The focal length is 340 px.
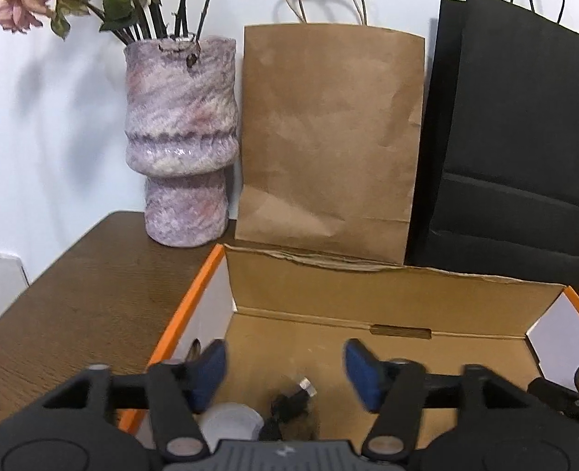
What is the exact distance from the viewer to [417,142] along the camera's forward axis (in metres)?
0.352

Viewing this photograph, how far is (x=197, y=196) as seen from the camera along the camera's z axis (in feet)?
1.240

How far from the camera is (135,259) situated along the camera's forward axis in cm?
37.2

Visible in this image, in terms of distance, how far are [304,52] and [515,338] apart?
0.370 metres

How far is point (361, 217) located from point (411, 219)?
7.0 cm

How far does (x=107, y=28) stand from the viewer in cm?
26.8

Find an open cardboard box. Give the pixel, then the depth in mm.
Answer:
[394, 295], 274 mm

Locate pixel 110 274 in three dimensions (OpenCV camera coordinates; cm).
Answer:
(-19.7, 4.0, 34.1)

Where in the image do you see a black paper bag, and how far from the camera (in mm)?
[523, 148], 288 mm

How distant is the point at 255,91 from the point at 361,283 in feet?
0.805

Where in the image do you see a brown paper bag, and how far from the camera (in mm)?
(329,148), 364 mm

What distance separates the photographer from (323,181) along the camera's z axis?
1.244ft

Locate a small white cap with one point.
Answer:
(228, 421)

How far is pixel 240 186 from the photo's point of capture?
0.441 meters

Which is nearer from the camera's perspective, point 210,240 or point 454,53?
point 454,53

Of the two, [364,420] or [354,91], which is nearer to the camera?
[364,420]

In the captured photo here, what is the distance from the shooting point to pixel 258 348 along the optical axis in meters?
0.265

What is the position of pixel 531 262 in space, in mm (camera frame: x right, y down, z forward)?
(289, 27, 335)

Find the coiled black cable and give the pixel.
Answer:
[288, 407]

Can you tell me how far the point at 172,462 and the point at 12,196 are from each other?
29.25 inches

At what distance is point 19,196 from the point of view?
534 mm
